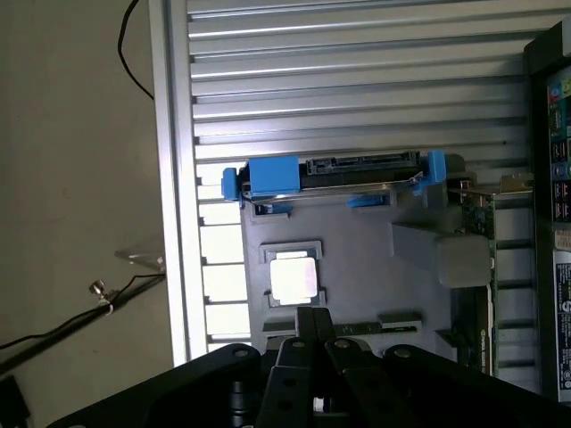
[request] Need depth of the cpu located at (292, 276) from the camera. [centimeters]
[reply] 32.2 centimeters.
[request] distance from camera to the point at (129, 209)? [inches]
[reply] 47.5 inches.
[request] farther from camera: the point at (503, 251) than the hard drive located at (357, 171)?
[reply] Yes.
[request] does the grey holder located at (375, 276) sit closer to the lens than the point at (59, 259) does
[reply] Yes.
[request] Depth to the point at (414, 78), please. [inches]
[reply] 13.1 inches.
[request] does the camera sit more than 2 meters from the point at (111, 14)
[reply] No.
